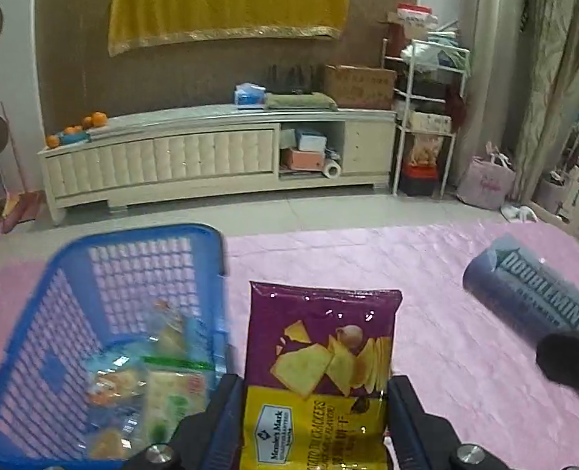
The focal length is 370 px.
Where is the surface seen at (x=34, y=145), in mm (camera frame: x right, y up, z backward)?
(-1417, 549, -1686)

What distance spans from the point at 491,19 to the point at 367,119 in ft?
2.994

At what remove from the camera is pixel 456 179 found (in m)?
1.915

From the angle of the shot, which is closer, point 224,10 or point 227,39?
point 224,10

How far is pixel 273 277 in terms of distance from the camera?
0.512 m

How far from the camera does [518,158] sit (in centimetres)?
184.3

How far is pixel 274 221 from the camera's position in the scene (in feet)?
5.279

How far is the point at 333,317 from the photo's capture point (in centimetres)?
12.1

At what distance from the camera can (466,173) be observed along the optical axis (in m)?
1.837

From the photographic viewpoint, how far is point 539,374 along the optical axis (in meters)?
0.347

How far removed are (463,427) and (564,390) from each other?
157 millimetres

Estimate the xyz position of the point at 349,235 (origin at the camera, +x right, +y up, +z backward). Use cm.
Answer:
(10.0, 0.0, -61.8)

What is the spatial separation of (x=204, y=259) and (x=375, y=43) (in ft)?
6.376

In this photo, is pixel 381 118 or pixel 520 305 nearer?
pixel 520 305

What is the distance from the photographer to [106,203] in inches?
69.19

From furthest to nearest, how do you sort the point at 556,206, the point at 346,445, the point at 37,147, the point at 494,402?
the point at 556,206 → the point at 37,147 → the point at 494,402 → the point at 346,445

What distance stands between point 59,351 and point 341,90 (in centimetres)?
169.3

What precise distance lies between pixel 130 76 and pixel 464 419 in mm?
2004

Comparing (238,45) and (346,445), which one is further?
(238,45)

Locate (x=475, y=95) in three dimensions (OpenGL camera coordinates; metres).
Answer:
(0.956, 0.773, -1.698)

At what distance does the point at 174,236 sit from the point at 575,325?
347 millimetres

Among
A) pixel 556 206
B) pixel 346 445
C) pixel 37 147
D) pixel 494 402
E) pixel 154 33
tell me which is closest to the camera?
pixel 346 445

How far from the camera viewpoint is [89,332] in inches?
14.04
